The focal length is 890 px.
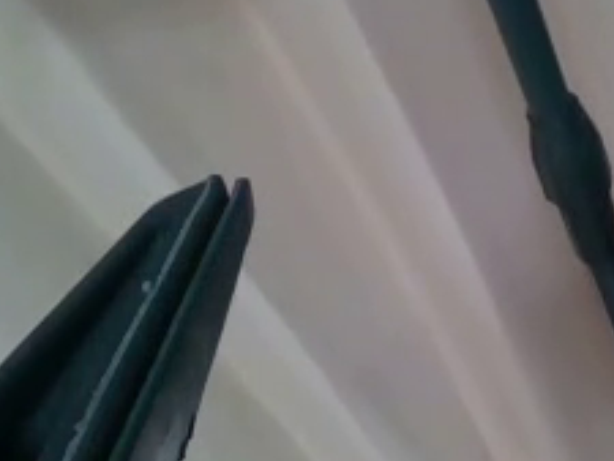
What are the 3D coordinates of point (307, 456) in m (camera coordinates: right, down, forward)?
(0.002, 0.249, 1.001)

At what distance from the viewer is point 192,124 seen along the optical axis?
667 millimetres

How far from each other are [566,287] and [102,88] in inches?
17.18

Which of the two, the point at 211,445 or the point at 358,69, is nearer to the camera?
the point at 358,69

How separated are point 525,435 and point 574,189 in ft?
2.177

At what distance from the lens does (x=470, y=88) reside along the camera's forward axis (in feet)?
2.133

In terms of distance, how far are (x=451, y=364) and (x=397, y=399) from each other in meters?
0.068

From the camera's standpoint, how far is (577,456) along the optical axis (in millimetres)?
961

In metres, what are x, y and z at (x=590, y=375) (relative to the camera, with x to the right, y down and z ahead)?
(0.294, 0.151, 0.892)

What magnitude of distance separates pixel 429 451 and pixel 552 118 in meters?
0.713

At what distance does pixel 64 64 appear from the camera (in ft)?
2.030

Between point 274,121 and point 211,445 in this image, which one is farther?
point 211,445

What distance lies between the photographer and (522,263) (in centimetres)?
76.7

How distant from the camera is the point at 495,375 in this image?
2.895 feet

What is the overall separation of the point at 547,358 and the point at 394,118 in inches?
13.34

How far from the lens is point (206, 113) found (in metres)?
0.665

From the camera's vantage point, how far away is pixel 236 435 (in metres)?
0.965

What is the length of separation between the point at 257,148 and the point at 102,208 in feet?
0.451

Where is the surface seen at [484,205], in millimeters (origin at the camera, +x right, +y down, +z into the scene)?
(144, -21, 714)

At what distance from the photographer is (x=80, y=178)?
72.3cm
